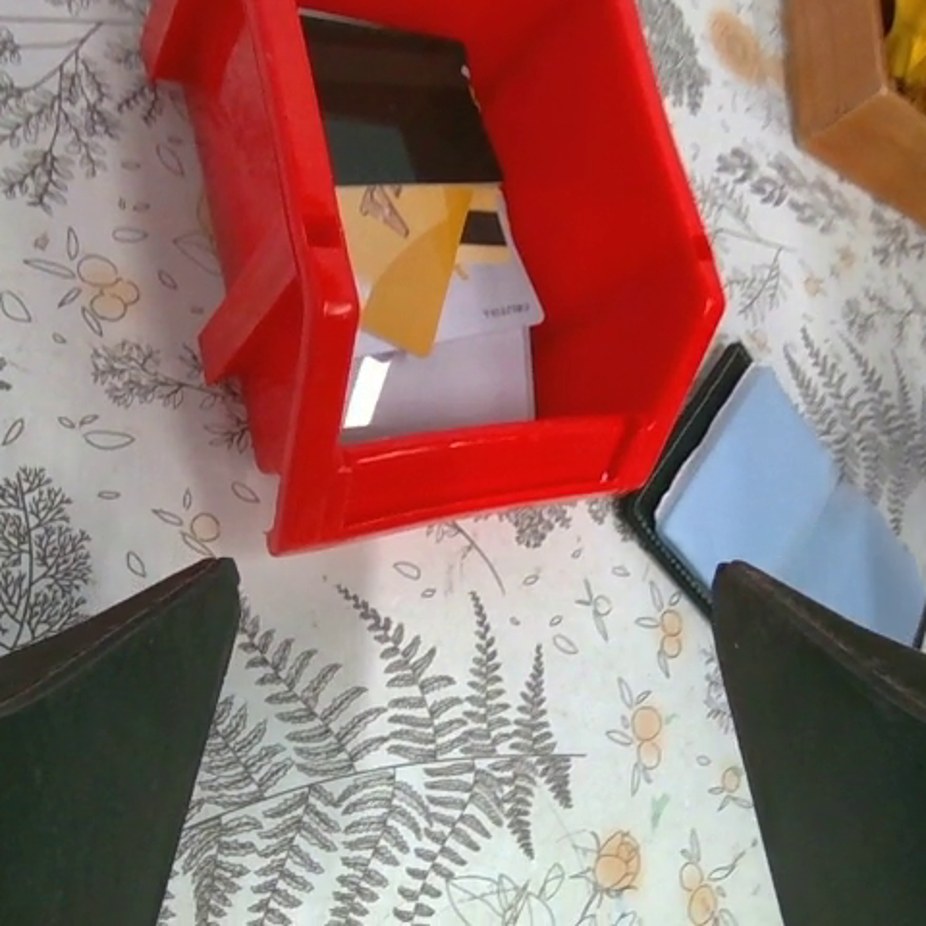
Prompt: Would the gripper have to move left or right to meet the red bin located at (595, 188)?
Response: Right.

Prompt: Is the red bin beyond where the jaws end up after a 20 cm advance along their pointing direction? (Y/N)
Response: N.

